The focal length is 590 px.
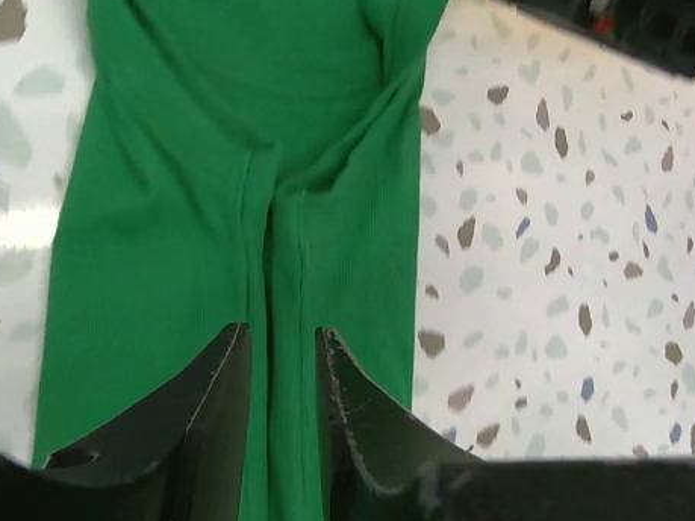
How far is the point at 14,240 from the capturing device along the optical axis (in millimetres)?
234

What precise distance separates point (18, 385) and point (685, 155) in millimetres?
481

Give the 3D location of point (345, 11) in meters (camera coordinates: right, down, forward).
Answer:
(-0.001, -0.134, 0.313)

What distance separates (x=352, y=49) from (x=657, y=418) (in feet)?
1.109

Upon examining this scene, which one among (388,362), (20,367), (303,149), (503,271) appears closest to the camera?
(20,367)

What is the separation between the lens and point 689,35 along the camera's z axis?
0.217 m

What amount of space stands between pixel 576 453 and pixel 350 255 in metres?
0.213

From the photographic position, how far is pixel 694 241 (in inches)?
18.52

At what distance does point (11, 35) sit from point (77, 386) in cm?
15.0

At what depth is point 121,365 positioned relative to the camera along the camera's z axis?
9.83 inches

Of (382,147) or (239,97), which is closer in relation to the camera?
(239,97)

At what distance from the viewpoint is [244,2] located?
0.285m

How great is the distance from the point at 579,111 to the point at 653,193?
93 mm

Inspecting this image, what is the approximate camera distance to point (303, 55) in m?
0.300

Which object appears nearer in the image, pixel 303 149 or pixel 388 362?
pixel 303 149

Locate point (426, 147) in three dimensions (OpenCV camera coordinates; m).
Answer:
(0.045, -0.065, 0.343)

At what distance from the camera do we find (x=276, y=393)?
278 millimetres

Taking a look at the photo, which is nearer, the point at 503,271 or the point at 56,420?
the point at 56,420

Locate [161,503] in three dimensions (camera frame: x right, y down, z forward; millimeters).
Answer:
(-21, 27, 66)

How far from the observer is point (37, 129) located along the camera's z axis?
0.786 feet

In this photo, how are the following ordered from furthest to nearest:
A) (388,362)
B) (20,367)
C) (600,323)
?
(600,323) → (388,362) → (20,367)

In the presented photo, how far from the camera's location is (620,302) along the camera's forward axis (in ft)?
1.384

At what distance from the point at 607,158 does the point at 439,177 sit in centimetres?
15.3
